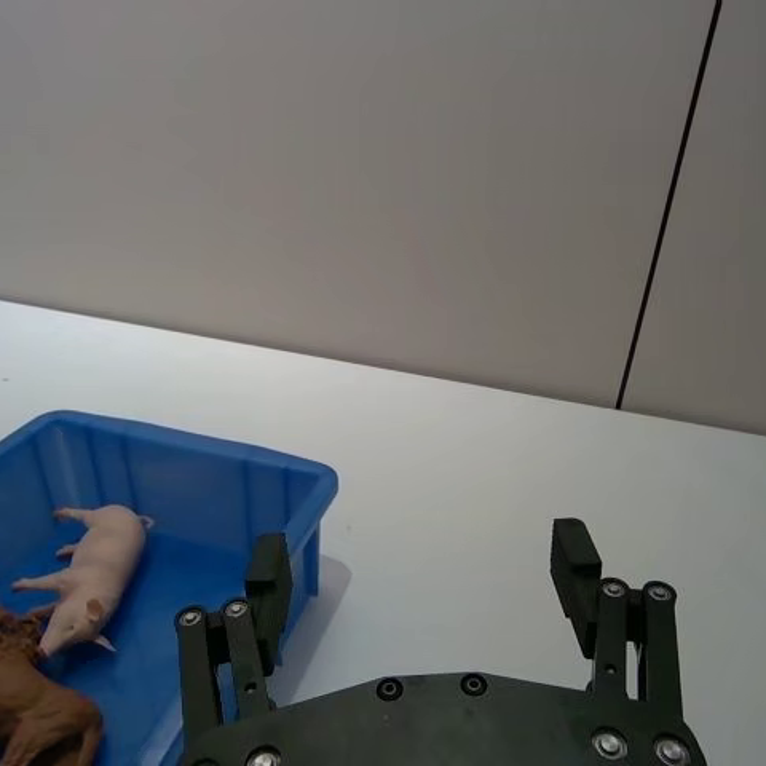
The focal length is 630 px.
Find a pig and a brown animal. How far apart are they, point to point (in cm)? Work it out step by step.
Pig: pixel (93, 573), depth ~ 31.0 cm
Brown animal: pixel (0, 693), depth ~ 24.6 cm
Offset in the image plane ~ 2.9 cm
Depth offset = 31.0 - 24.6 = 6.4 cm
Total distance = sqrt(offset in the image plane**2 + depth offset**2) = sqrt(2.9**2 + 6.4**2) = 7.0 cm
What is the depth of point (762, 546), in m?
0.399
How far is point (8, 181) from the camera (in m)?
0.596
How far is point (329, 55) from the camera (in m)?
0.480
